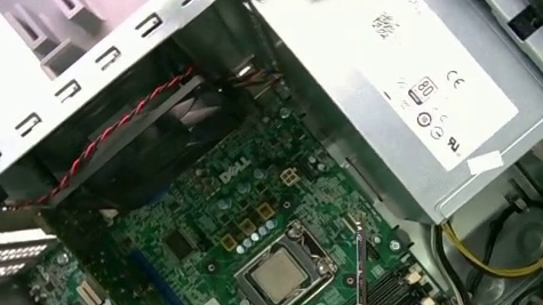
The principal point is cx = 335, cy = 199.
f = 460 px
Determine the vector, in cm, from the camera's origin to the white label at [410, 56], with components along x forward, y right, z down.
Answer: (20.7, 3.4, -6.5)
